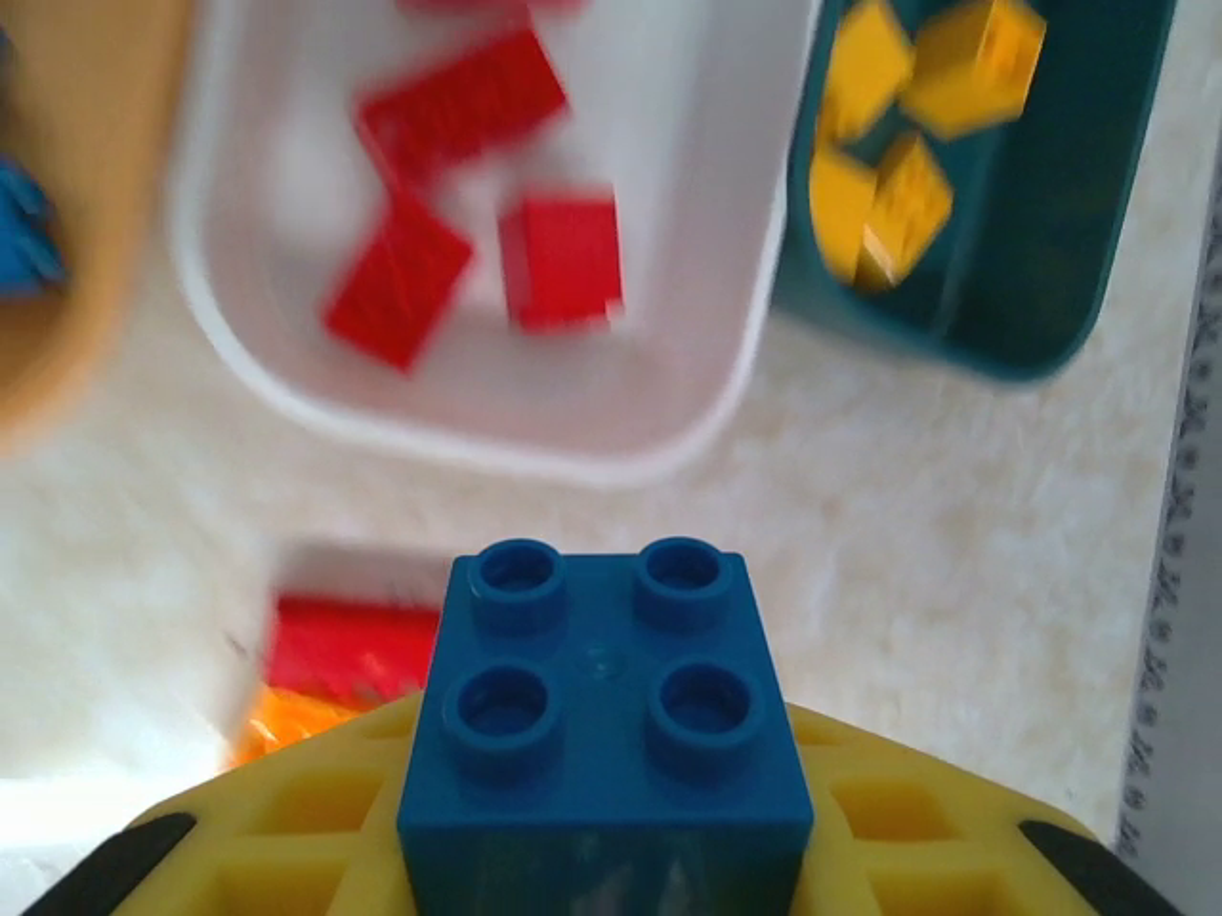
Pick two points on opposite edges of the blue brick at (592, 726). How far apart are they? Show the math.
Physical size: about 3.3 cm
Opposite edges: (418, 728), (786, 725)
Size in the image = sqrt((786 - 418)^2 + (728 - 725)^2) = 368 px
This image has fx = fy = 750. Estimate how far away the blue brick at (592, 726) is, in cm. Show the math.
Distance from the camera = focal length * physical size / size in the image = 750 * 3.3 / 368 = 6.7 cm
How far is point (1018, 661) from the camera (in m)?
0.401
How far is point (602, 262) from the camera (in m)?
0.247
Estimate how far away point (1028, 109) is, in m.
0.341
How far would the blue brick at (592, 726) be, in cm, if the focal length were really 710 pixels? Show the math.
Distance from the camera = focal length * physical size / size in the image = 710 * 3.3 / 368 = 6.4 cm
